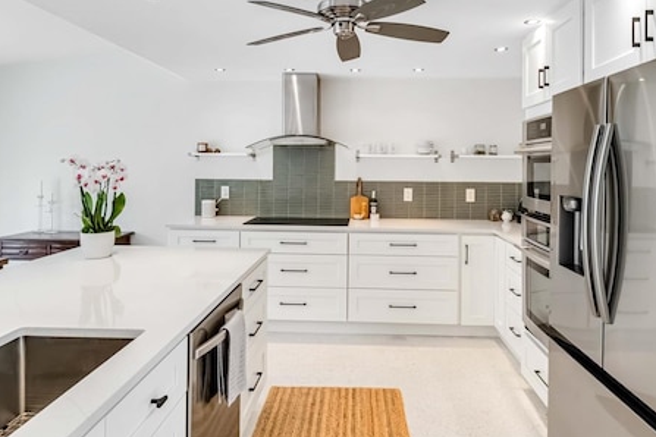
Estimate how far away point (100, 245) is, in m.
2.330
